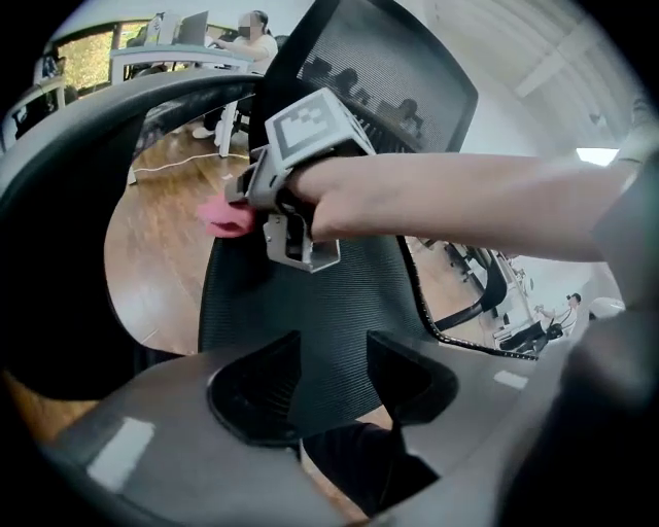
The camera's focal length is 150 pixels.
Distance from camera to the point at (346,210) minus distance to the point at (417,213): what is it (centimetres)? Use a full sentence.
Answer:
With the point at (417,213) set to zero depth, the point at (346,210) sits at 2.0 cm.
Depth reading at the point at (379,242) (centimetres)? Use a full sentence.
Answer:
The camera's distance to the point at (379,242) comes out to 39.9 cm.
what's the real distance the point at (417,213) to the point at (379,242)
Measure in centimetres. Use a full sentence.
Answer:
The actual distance between the point at (417,213) and the point at (379,242) is close to 32.5 cm.
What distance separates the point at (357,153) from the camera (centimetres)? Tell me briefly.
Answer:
The point at (357,153) is at a depth of 11.5 cm.
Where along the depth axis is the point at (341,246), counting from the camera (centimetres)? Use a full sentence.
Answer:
Along the camera's viewing axis, the point at (341,246) is 31.8 cm out.
